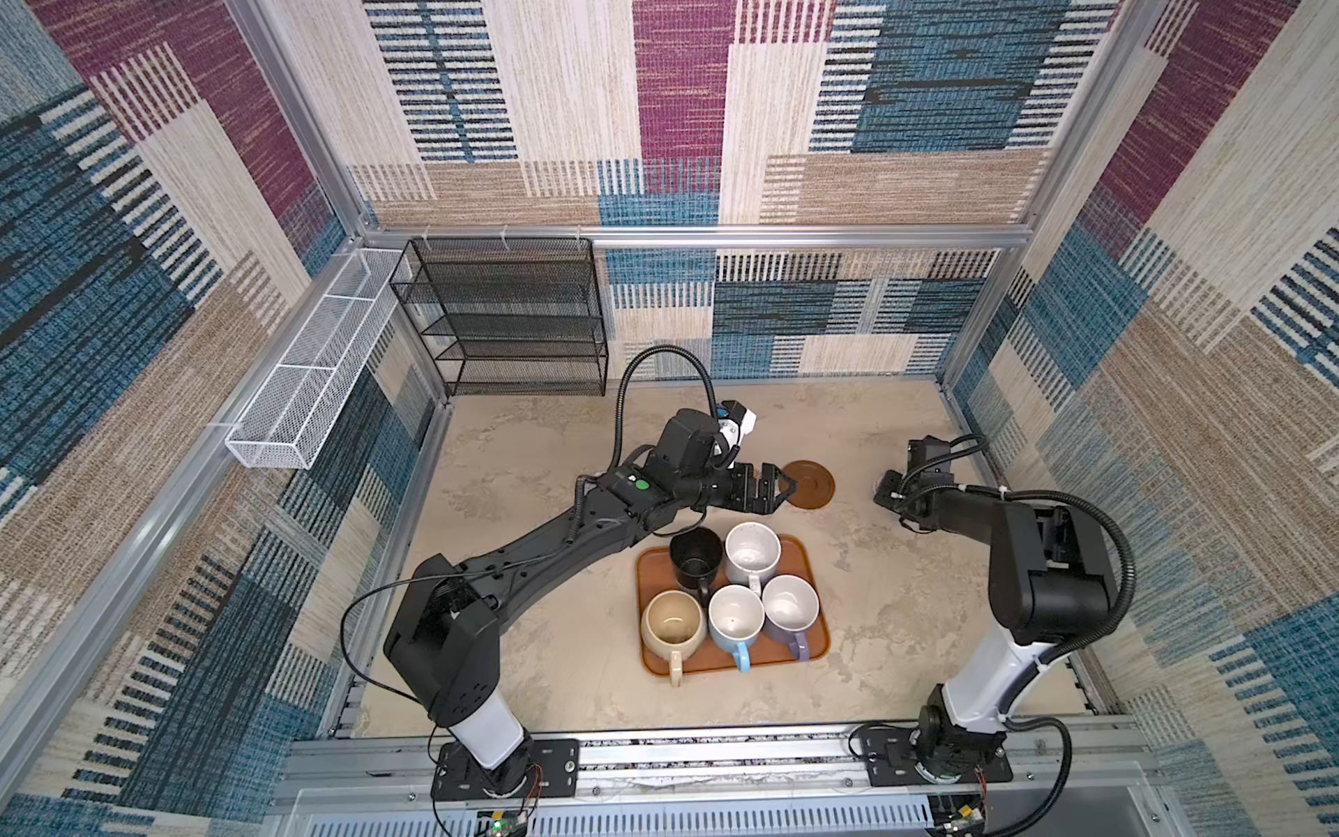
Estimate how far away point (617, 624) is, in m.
0.885
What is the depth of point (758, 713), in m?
0.797
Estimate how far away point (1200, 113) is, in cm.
65.5
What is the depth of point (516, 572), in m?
0.478
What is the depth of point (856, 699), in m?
0.808
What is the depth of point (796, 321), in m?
1.147
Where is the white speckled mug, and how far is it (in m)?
(753, 549), 0.928 m
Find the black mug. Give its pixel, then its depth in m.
(696, 552), 0.896 m
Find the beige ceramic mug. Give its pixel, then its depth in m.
(674, 622), 0.866 m
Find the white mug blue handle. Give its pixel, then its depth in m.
(736, 612), 0.833 m
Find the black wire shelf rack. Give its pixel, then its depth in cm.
(497, 317), 111.5 cm
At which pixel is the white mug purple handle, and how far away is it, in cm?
(791, 603), 86.6 cm
